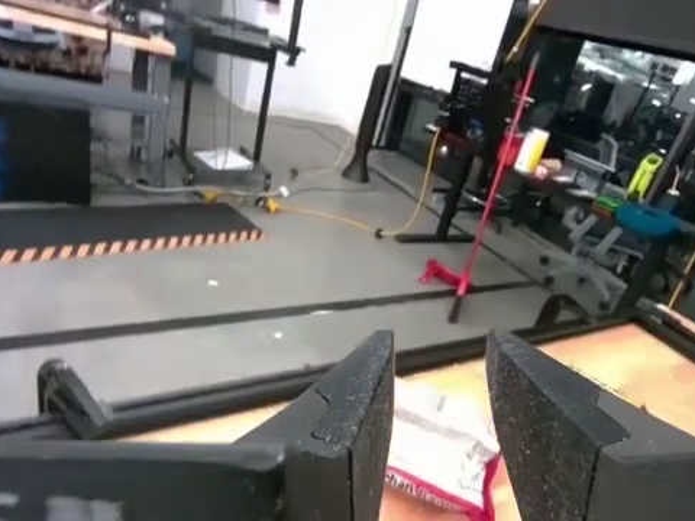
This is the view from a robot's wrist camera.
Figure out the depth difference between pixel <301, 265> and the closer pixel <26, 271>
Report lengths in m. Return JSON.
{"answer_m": 0.55}
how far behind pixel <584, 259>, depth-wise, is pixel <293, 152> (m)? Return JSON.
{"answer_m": 1.18}
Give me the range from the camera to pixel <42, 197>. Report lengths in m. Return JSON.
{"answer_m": 2.38}
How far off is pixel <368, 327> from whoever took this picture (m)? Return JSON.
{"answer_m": 2.09}
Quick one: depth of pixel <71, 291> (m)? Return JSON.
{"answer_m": 1.87}
